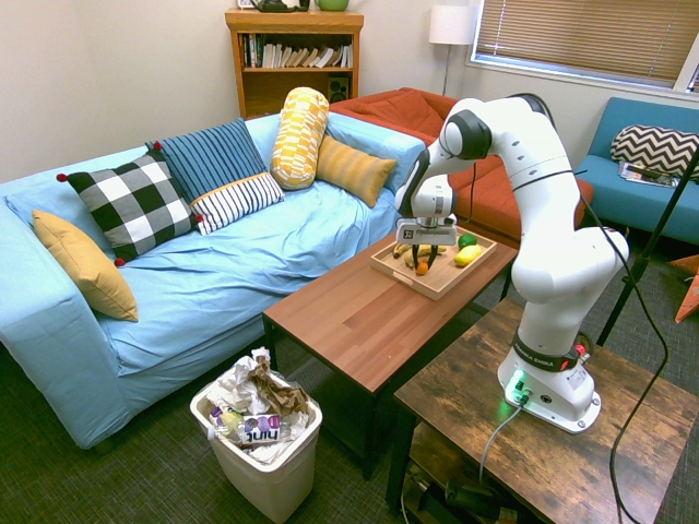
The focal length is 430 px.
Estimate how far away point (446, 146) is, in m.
1.07
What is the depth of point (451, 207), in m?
1.26
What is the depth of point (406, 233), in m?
1.42
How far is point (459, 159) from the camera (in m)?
1.07
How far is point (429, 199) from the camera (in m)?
1.25
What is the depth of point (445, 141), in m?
1.07
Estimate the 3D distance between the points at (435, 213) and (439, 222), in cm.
11.9
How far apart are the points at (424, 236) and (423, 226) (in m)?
0.04
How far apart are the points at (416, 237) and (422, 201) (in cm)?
20.6
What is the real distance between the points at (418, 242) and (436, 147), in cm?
40.3
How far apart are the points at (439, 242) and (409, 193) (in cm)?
28.4
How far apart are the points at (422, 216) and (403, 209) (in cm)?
6.4
